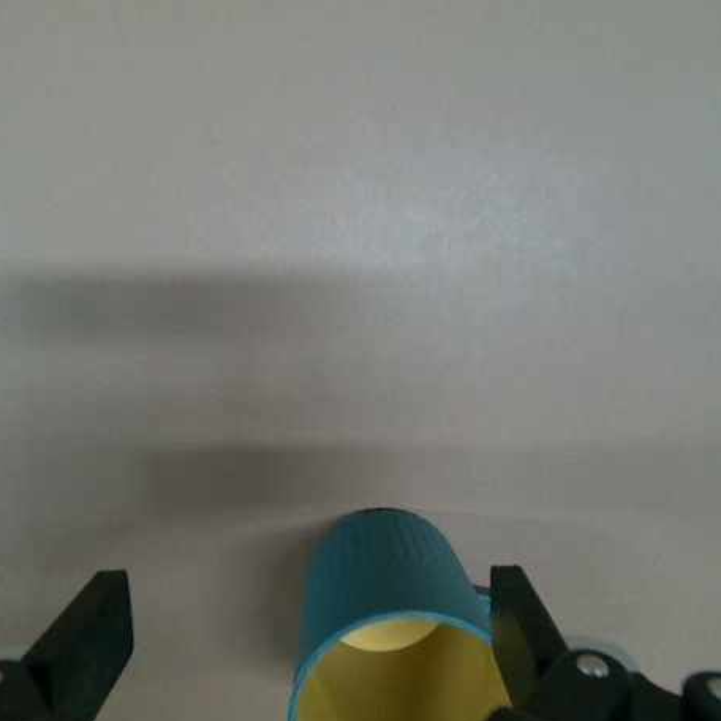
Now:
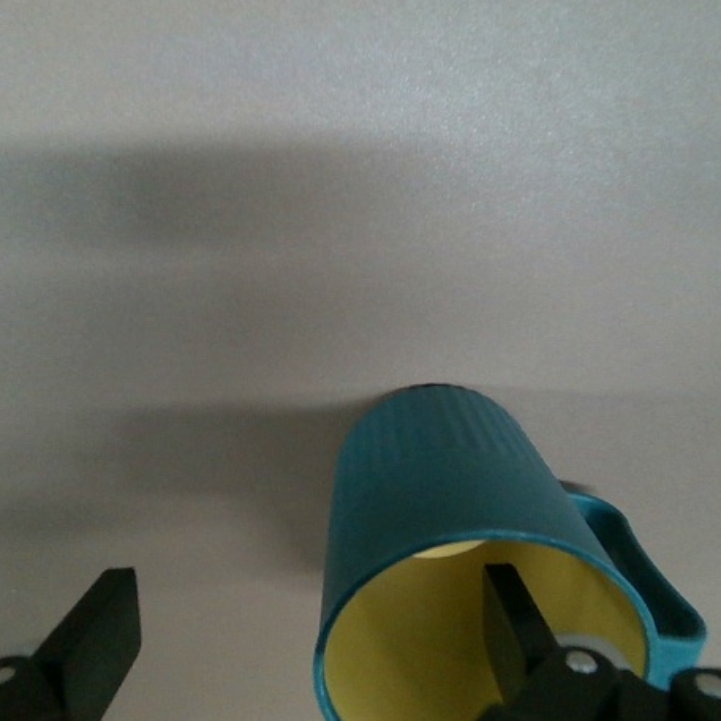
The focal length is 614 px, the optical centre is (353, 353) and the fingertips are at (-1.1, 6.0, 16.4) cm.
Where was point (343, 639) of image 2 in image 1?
[310, 702]
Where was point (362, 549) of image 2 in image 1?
[326, 623]
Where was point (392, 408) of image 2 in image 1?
[350, 524]
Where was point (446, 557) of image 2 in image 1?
[392, 648]
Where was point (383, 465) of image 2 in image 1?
[341, 563]
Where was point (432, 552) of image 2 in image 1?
[378, 632]
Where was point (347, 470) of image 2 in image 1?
[314, 569]
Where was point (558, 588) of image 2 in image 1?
[473, 676]
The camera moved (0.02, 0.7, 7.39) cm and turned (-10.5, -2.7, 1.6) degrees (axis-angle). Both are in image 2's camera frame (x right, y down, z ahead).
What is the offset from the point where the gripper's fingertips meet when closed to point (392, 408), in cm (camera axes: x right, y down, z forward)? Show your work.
Same point in image 1: (350, 524)
Lens distortion: small
Without the rotation = (350, 524) rotated by (10.5, 2.7, -1.6) degrees = (382, 407)
Parallax in x = 382 - 392 = -10 px
Pixels from centre = 382 - 353 = 29 px
Depth = (focal length × move right - pixels from centre × move ahead) / parallax = (614 × 0.02 - 29 × 7.39) / (-10) = (12.28 - 214.31) / (-10) = -202.03 / (-10) = 20.2 cm
Right of the camera = (x - centre x) × depth / focal length = (392 - 353) × 20.2 / 614 = 1.3 cm
Down from the camera = (y - centre y) × depth / focal length = (408 - 353) × 20.2 / 614 = 1.8 cm
Offset = (right, down, depth) - fingertips = (1.3, 1.8, 20.2) - (-1.1, 6.0, 16.4) = (2.4, -4.2, 3.8) cm
Between the fingers? no
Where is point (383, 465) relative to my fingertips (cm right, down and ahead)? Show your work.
Same point in image 1: (341, 563)
Lens distortion: small, but the shift is too small to rely on once the turn is undone
Depth ≈ 17.7 cm
Right of the camera = (x - centre x) × depth / focal length = (383 - 353) × 17.7 / 614 = 0.9 cm
Down from the camera = (y - centre y) × depth / focal length = (465 - 353) × 17.7 / 614 = 3.2 cm
Offset = (right, down, depth) - fingertips = (0.9, 3.2, 17.7) - (-1.1, 6.0, 16.4) = (2.0, -2.8, 1.3) cm
Between the fingers? no
